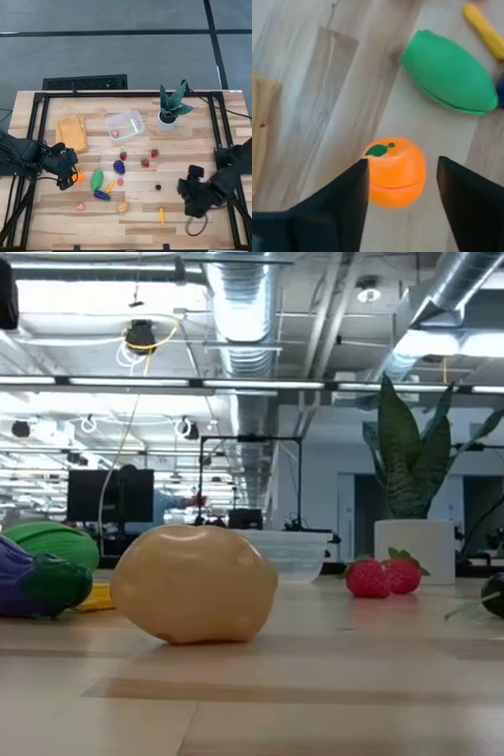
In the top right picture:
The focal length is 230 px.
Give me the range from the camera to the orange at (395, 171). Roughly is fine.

6 in.

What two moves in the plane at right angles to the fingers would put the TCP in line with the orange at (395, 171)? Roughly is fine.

Left by 0 in, then down by 1 in.

